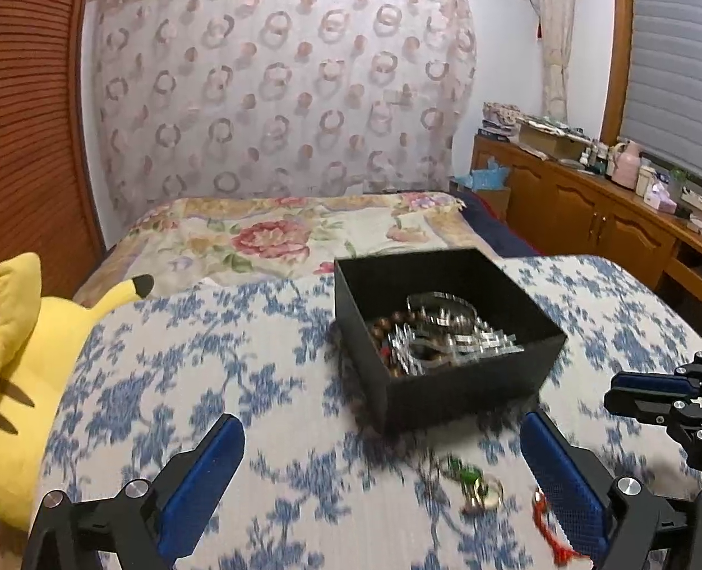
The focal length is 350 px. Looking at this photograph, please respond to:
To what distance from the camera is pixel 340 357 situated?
10.05 inches

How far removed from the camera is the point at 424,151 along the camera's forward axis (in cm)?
205.9

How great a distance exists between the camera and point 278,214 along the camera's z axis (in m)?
1.26

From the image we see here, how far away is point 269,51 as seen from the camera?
62.15 inches

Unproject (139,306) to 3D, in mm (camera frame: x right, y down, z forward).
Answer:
(-220, 17, 308)

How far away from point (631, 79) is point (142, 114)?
276.2cm

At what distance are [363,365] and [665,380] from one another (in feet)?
0.63

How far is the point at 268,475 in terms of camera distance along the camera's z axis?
172 mm

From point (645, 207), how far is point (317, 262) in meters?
1.29

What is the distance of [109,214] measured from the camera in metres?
1.77

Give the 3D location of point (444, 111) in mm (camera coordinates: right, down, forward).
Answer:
(563, -1114, 1931)

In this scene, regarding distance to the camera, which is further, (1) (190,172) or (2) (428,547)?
(1) (190,172)

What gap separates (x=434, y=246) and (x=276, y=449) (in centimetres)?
98.3

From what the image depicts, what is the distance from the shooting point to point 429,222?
1.22 meters

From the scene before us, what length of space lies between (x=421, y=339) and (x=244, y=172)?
194.5 cm

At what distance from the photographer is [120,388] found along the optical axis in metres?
0.22

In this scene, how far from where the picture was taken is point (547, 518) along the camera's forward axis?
138mm

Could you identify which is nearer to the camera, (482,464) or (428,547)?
(428,547)

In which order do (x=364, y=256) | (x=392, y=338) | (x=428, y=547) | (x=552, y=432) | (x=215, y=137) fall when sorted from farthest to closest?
(x=215, y=137), (x=364, y=256), (x=392, y=338), (x=428, y=547), (x=552, y=432)

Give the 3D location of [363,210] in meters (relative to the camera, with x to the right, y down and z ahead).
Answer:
(0.043, -0.286, 1.303)

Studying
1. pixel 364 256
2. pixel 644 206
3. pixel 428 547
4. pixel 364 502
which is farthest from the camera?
pixel 644 206

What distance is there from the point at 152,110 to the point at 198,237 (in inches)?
46.04

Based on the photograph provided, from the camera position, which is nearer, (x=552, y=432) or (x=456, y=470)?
(x=552, y=432)
